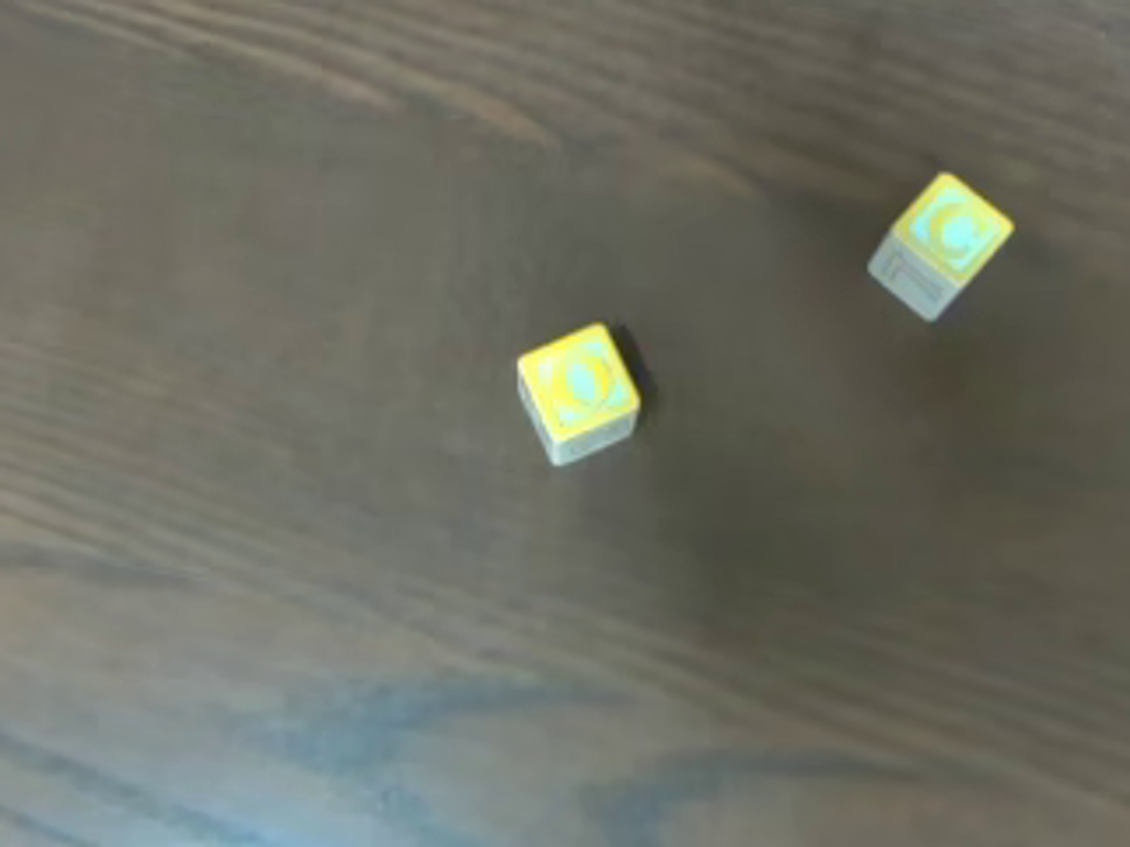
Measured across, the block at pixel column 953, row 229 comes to 1.6 in.
